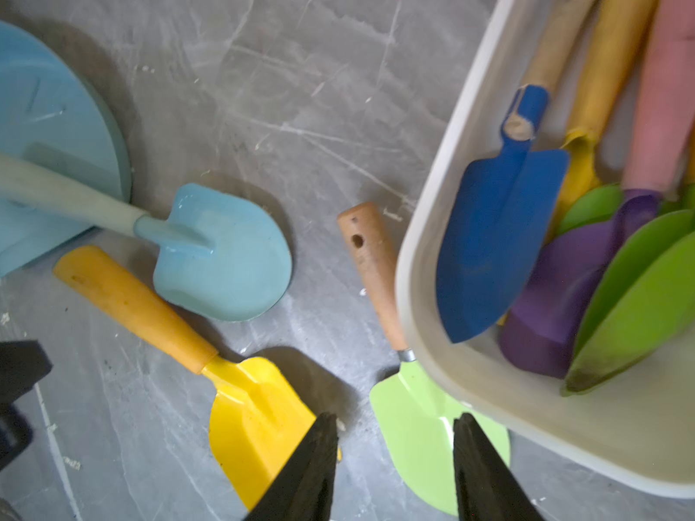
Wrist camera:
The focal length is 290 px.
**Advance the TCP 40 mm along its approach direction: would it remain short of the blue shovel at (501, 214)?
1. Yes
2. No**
1. Yes

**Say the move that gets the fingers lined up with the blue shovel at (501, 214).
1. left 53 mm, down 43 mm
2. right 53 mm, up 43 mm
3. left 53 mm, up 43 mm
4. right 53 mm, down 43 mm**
2. right 53 mm, up 43 mm

